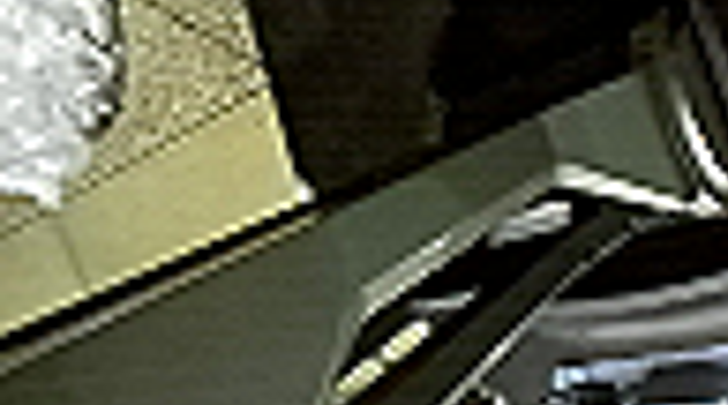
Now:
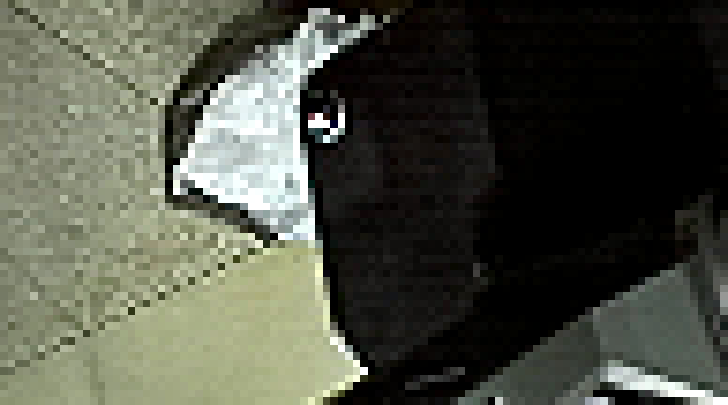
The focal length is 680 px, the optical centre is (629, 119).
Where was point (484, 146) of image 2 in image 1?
out of view
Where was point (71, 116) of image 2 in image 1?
out of view
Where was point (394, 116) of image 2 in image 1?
out of view
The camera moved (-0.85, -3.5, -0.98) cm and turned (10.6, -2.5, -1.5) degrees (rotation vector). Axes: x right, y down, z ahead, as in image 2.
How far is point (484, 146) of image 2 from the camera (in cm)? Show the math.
In image 1: out of view, so can't triangulate
Depth by eye ≈ 55.2 cm
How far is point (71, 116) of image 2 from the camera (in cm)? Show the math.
In image 1: out of view, so can't triangulate
Depth by eye ≈ 129.3 cm
